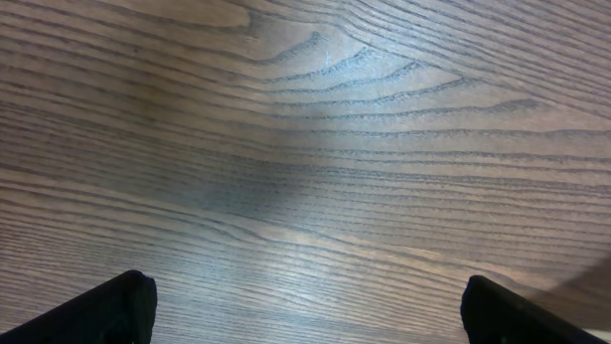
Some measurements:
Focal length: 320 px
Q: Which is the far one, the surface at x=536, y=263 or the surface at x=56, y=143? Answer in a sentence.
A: Between the surface at x=56, y=143 and the surface at x=536, y=263, the one that lies farther from the camera is the surface at x=536, y=263.
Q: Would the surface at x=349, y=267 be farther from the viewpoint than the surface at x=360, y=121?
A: yep
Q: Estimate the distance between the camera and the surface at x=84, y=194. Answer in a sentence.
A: The photo places the surface at x=84, y=194 at a depth of 19.9 cm.
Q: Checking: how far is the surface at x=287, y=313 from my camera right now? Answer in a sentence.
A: The z-distance from the camera to the surface at x=287, y=313 is 24.0 cm.
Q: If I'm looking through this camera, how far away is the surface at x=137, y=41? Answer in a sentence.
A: The camera sees the surface at x=137, y=41 at a depth of 17.6 cm.
